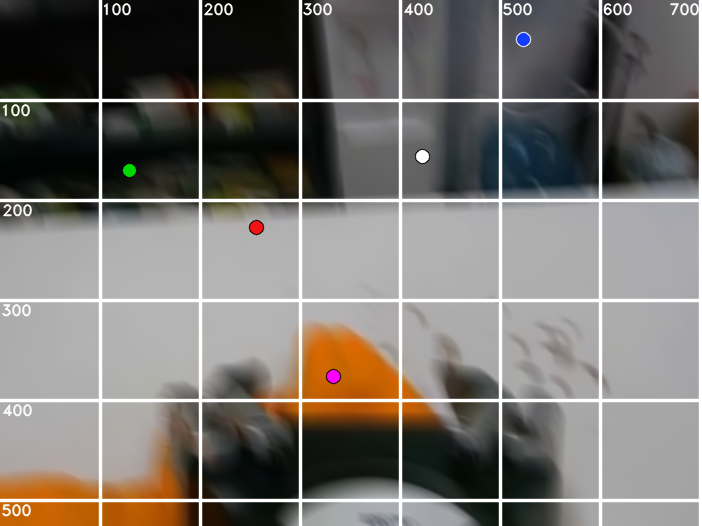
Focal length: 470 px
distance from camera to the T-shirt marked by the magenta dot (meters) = 0.23
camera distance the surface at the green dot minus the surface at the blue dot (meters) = 0.27
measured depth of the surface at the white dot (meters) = 1.34
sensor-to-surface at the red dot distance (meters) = 0.36
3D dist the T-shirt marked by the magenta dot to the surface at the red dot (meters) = 0.17
